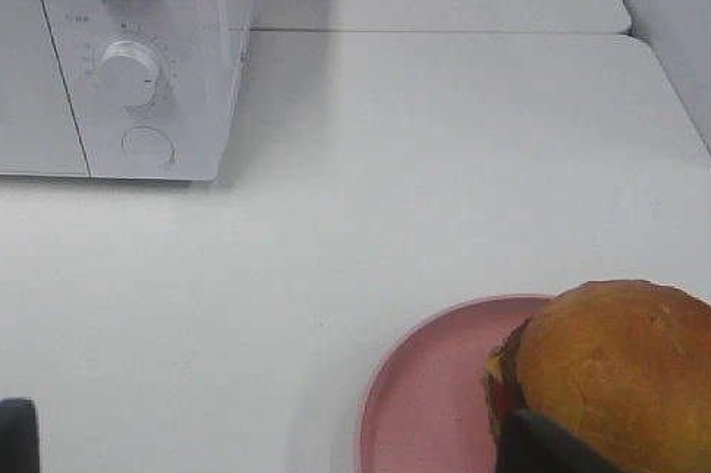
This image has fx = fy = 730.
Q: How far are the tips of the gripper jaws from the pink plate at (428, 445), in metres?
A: 0.272
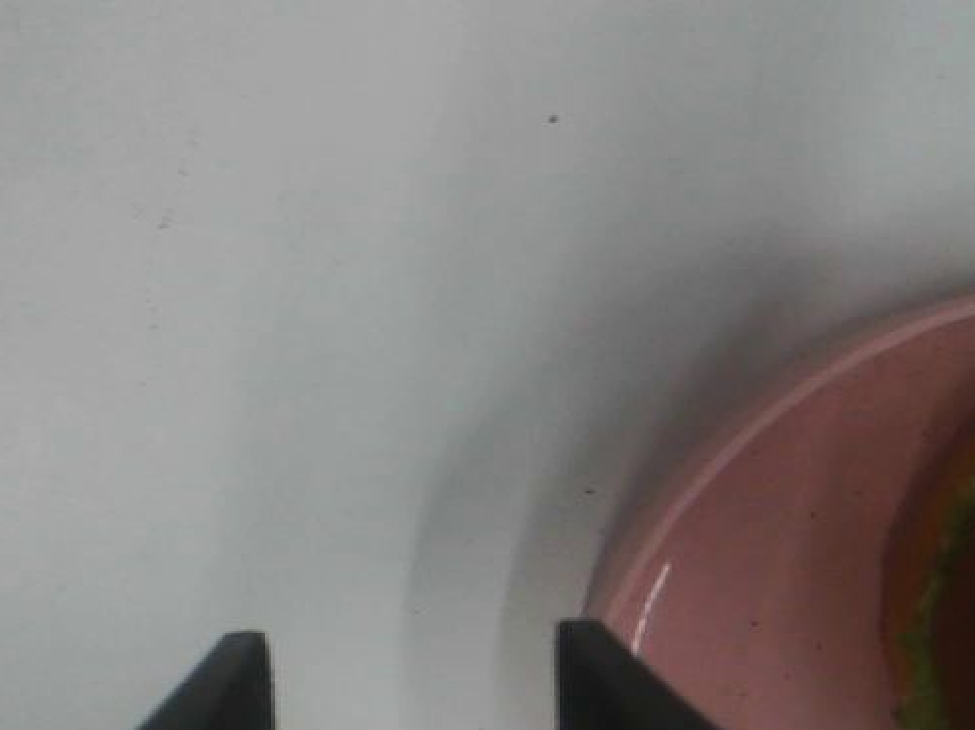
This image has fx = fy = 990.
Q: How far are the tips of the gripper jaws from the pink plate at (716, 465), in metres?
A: 0.128
